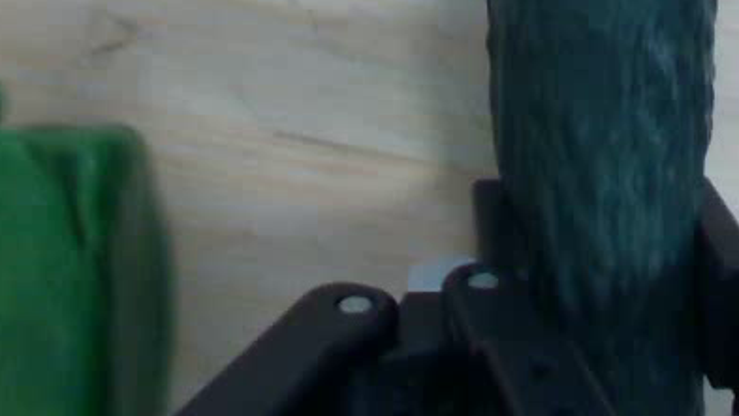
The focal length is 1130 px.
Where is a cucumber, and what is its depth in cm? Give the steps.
Location: (606, 0)
Endpoints: (487, 34), (713, 40)
Span in the image = √((713 - 487)² + (40 - 34)²) = 226 px
Actual span ≈ 3.3 cm
Depth = focal length · actual span / span in the image = 1130 · 3.3 / 226 = 16.5 cm
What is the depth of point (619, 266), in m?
0.16
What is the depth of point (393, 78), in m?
0.20
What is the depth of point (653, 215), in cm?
16.1
